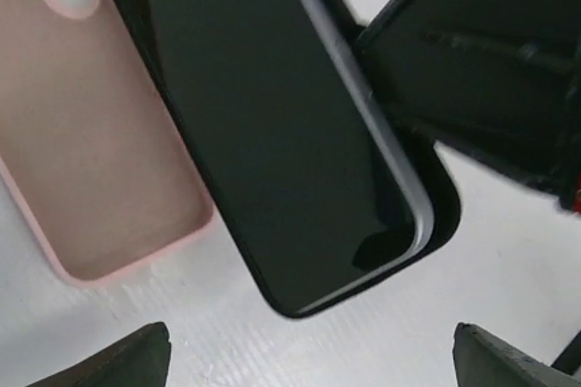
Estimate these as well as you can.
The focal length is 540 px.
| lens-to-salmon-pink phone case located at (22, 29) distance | 21.7 centimetres |
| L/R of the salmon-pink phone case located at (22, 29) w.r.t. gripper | left |
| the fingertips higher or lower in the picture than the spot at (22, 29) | lower |
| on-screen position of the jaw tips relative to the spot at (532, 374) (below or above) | above |
